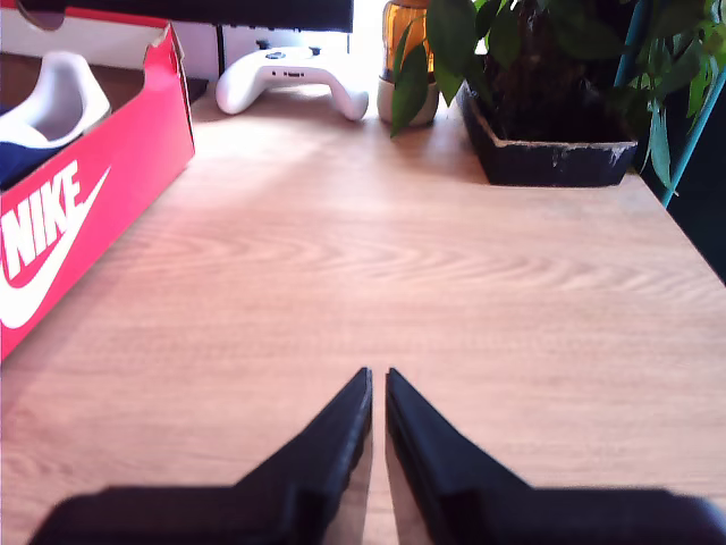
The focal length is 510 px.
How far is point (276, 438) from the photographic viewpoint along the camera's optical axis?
25.3 cm

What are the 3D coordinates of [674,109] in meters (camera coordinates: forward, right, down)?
(0.498, 0.292, -0.157)

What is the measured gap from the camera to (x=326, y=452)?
8.8 cm

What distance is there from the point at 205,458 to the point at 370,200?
24.4cm

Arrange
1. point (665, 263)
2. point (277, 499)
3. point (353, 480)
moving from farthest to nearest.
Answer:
point (665, 263) > point (353, 480) > point (277, 499)

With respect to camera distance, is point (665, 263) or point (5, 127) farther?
point (665, 263)

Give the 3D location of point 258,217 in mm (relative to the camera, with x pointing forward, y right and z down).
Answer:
(399, -86, -43)

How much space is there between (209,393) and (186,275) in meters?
0.101

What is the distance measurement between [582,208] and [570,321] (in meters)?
0.140

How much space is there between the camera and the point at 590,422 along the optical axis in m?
0.266

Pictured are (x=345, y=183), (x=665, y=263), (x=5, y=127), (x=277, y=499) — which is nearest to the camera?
(x=277, y=499)

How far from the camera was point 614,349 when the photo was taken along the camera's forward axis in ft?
1.002

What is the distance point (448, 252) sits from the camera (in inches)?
14.66

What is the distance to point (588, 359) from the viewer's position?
0.982 feet

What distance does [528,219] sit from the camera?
1.340 ft

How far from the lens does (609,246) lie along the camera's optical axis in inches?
15.10

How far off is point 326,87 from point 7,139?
1.247ft

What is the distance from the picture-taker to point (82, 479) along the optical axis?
235 millimetres

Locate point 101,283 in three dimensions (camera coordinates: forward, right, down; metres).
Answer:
(0.334, -0.173, 0.007)

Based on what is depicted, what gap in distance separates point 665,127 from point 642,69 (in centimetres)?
5.9

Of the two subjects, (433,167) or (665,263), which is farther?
(433,167)

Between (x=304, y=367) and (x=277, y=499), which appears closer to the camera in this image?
(x=277, y=499)

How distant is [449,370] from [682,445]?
0.119m
